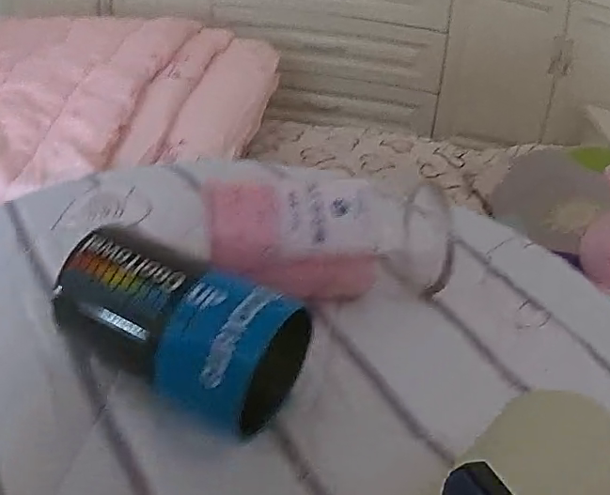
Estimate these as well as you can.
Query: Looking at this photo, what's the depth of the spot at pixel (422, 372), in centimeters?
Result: roughly 29.1 cm
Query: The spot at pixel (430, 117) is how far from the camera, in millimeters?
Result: roughly 1933 mm
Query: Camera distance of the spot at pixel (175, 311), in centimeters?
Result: roughly 22.9 cm
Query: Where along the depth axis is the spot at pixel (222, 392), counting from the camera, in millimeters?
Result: roughly 218 mm
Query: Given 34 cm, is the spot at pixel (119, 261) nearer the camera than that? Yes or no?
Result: yes
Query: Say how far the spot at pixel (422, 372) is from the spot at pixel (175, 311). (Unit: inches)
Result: roughly 5.3 in
